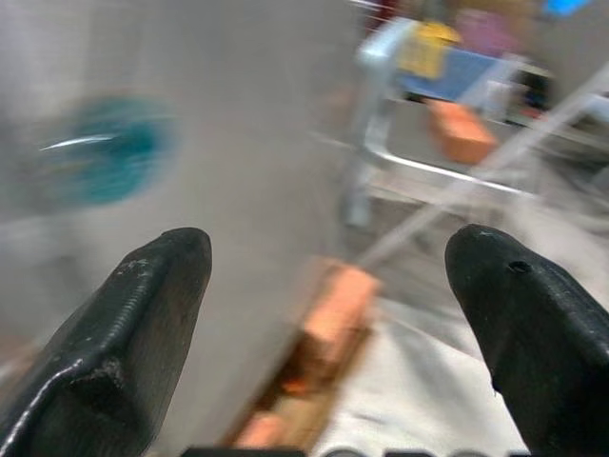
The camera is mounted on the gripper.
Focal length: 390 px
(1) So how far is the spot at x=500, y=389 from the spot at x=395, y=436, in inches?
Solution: roughly 33.3 inches
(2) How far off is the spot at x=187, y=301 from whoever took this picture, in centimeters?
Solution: Looks like 8.5 centimeters.
